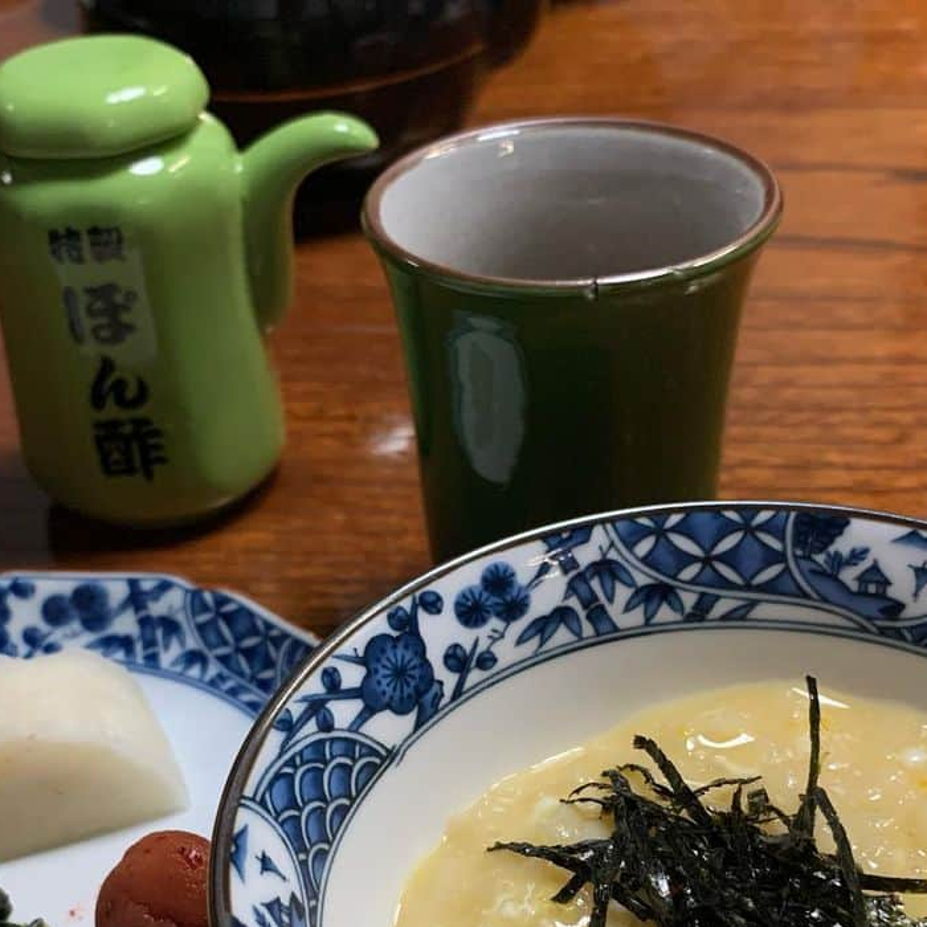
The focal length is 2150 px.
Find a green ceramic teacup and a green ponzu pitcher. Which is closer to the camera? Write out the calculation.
Green ceramic teacup: at (567, 317), depth ≈ 36.1 cm
Green ponzu pitcher: at (137, 272), depth ≈ 41.1 cm
Depths: 36.1 < 41.1
Closer to the camera: green ceramic teacup
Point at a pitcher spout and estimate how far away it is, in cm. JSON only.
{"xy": [280, 196], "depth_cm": 42.7}
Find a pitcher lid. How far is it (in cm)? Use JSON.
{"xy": [88, 97], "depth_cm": 39.9}
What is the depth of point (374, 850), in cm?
33.0
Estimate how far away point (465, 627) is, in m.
0.343
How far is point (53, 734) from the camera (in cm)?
37.3
